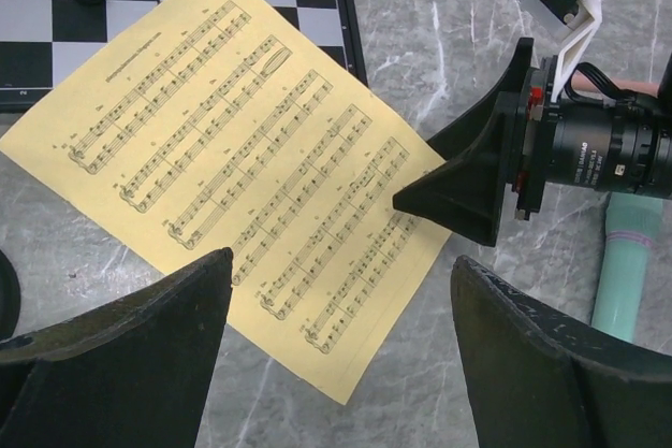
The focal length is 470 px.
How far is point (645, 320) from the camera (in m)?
0.431
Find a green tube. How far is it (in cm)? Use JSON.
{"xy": [633, 211], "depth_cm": 41.2}
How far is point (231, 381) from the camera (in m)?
0.322
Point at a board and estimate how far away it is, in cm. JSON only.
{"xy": [1, 31], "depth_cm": 31.7}
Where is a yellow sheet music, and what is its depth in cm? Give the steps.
Pixel: (210, 139)
Endpoints: (99, 51), (414, 289)
Size in the image = √((414 - 99)² + (289 - 51)²) = 395 px
True size ≈ 29.7 cm
Distance from the camera = focal length · true size / size in the image = 470 · 29.7 / 395 = 35.3 cm
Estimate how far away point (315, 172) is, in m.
0.366
